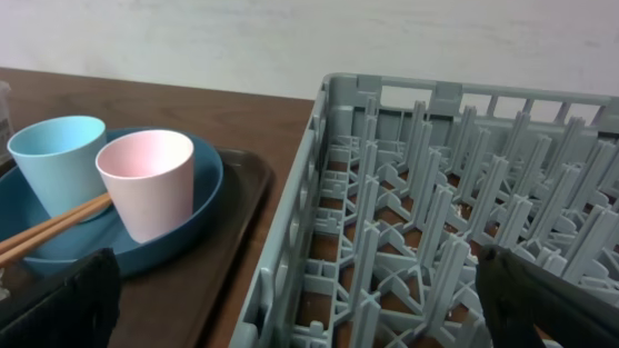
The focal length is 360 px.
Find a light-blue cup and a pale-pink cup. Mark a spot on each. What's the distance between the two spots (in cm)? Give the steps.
Light-blue cup: pixel (52, 177), depth ≈ 29.5 cm
Pale-pink cup: pixel (146, 160), depth ≈ 32.4 cm
Difference in the image plane ≈ 6.7 cm
Depth difference = 32.4 - 29.5 = 2.9 cm
Distance = sqrt(difference in the image plane^2 + depth difference^2) = sqrt(6.7^2 + 2.9^2) = 7.3 cm
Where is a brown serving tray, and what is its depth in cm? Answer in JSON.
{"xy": [168, 296], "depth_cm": 28.3}
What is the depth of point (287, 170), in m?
0.439
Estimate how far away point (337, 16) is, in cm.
55.4
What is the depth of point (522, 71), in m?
0.532
